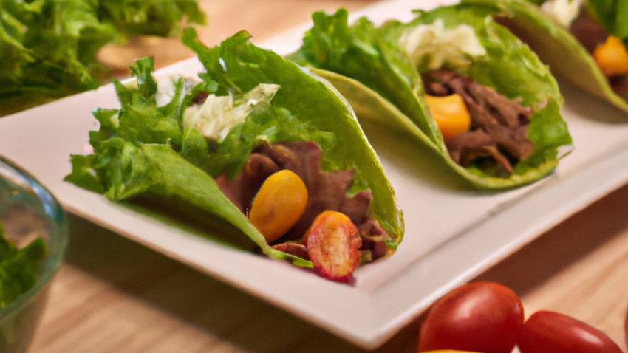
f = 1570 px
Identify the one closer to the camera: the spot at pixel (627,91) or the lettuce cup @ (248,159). the lettuce cup @ (248,159)
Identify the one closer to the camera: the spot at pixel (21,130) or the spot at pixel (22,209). the spot at pixel (22,209)
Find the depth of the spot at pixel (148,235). 54.4 cm
